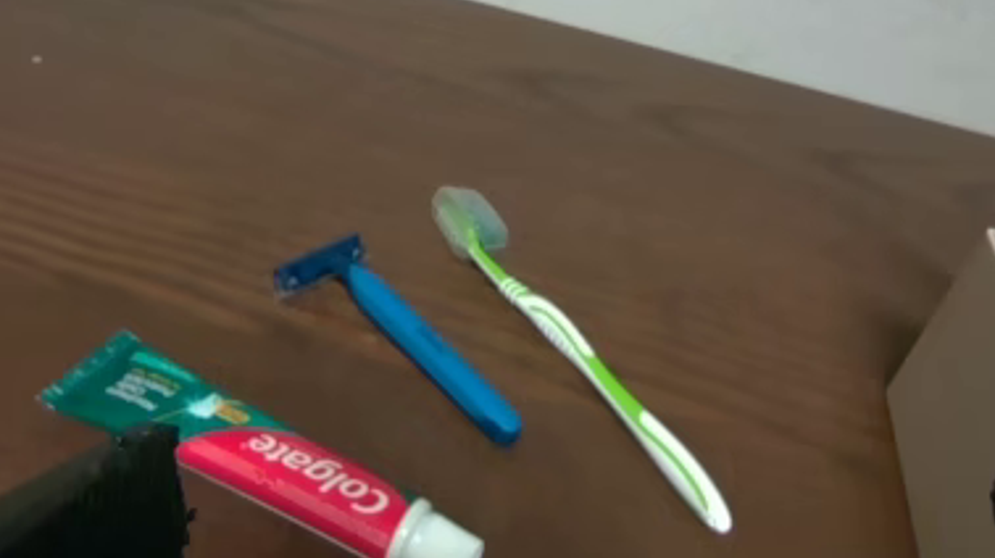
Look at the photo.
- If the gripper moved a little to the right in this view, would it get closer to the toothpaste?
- No
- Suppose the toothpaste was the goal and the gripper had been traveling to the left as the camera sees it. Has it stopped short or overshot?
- Stopped short
